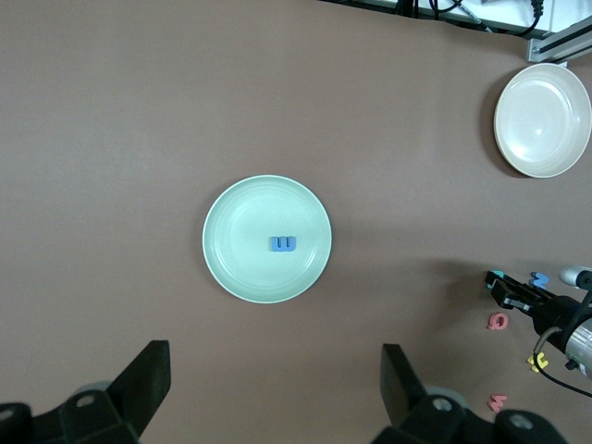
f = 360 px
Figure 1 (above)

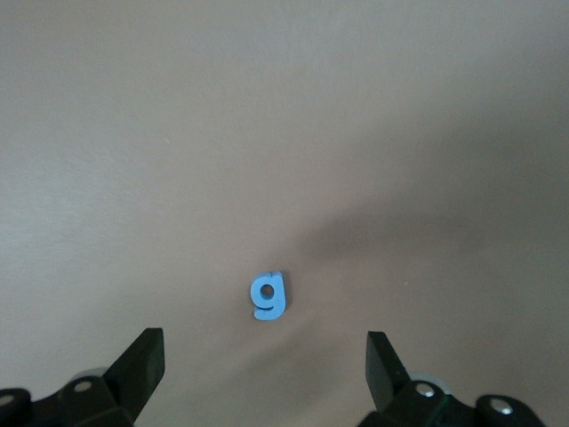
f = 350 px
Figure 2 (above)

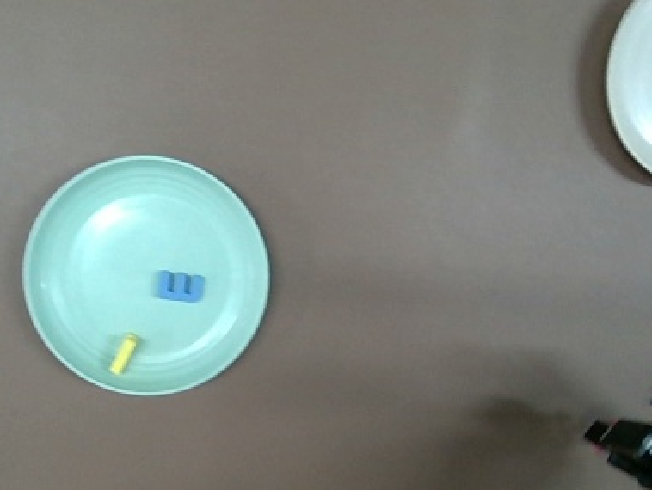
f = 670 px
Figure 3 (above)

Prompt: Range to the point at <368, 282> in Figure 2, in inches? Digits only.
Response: 10.1

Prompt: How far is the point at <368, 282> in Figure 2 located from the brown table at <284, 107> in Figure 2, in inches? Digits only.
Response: 5.5

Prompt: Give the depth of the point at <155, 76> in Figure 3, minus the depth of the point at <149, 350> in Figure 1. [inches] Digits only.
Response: 16.5

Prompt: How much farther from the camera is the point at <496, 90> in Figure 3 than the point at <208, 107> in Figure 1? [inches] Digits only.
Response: 3.2

